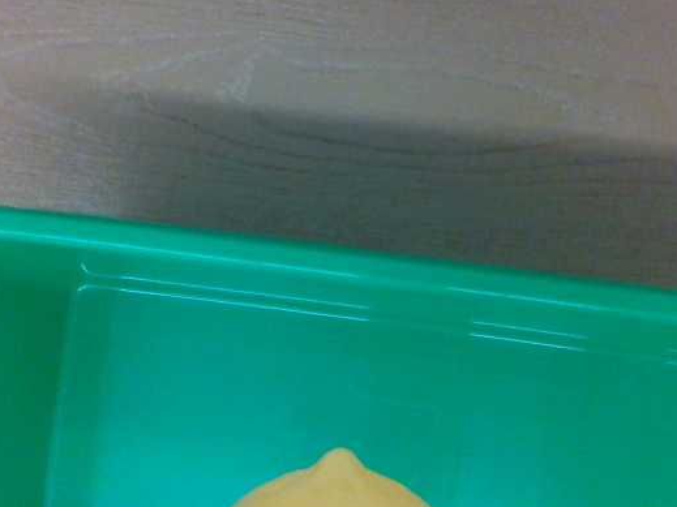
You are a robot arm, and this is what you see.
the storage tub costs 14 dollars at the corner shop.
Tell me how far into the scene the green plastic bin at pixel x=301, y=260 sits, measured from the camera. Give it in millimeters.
301 mm
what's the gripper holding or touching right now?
it doesn't look like it's holding anything, and no gripper fingers are in view.
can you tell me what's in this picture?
a green plastic tray sits on a wood-grain surface, with the top of a rounded yellow object with a pointed tip, maybe a lemon, showing at the bottom edge.
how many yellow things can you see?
just one
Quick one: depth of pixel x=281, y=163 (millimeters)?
430 mm
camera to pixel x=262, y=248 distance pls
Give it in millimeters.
303 mm
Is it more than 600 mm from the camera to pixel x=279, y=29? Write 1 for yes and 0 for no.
0
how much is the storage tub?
14 dollars
